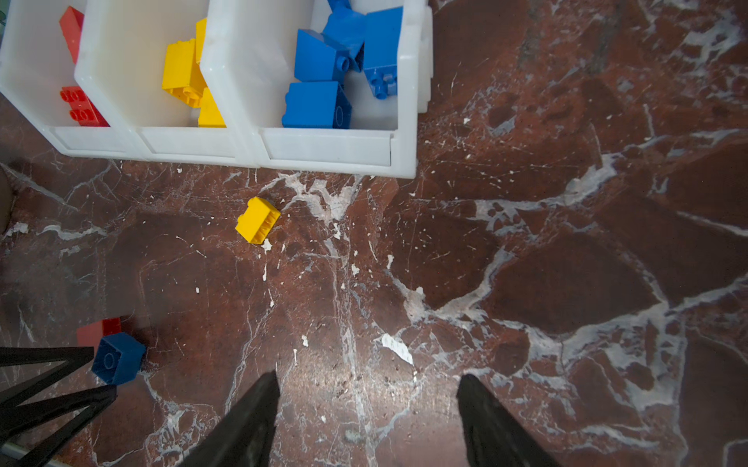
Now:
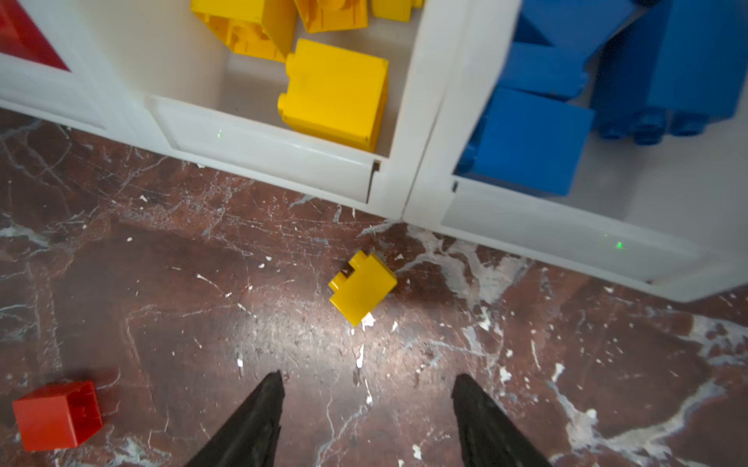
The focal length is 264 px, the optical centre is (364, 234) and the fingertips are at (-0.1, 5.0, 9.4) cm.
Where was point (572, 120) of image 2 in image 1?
[328, 88]
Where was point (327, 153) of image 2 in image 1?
[211, 134]
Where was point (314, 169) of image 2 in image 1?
[209, 145]
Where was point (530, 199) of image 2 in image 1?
[300, 129]
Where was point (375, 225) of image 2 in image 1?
[267, 184]
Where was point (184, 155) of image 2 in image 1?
[158, 156]
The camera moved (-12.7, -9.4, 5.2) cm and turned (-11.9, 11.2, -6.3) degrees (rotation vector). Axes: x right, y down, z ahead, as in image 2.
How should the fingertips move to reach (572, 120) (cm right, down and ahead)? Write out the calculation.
Match in image 1: (328, 88)
Lens distortion: small
Without the rotation = (328, 88) rotated by (11.9, -11.2, 6.3) degrees = (286, -11)
Disparity in x = 286 - 572 = -286 px
Pixels from centre = 286 - 364 = -78 px
Depth = (focal length · move right - pixels from centre · move ahead) / disparity = (264 · (-12.7) - (-78) · 5.2) / (-286) = (-3352.8 - (-405.6)) / (-286) = -2947.2 / (-286) = 10.3 cm
Right of the camera ≈ 8.1 cm
Down from the camera ≈ -4.2 cm
From the fingertips = (right, down, depth) - fingertips = (8.1, -4.2, 10.3) - (-0.1, 5.0, 9.4) = (8.2, -9.2, 0.9) cm
Would the fingertips close on that exact spot? no
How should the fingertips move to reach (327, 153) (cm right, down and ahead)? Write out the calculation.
Match in image 1: (211, 134)
Lens distortion: small
Without the rotation = (211, 134) rotated by (11.9, -11.2, 6.3) degrees = (124, 16)
Disparity in x = 124 - 327 = -203 px
Pixels from centre = 124 - 364 = -240 px
Depth = (focal length · move right - pixels from centre · move ahead) / disparity = (264 · (-12.7) - (-240) · 5.2) / (-203) = (-3352.8 - (-1248)) / (-203) = -2104.8 / (-203) = 10.4 cm
Right of the camera ≈ -1.5 cm
Down from the camera ≈ -3.0 cm
From the fingertips = (right, down, depth) - fingertips = (-1.5, -3.0, 10.4) - (-0.1, 5.0, 9.4) = (-1.4, -8.0, 1.0) cm
Would the fingertips close on that exact spot? no
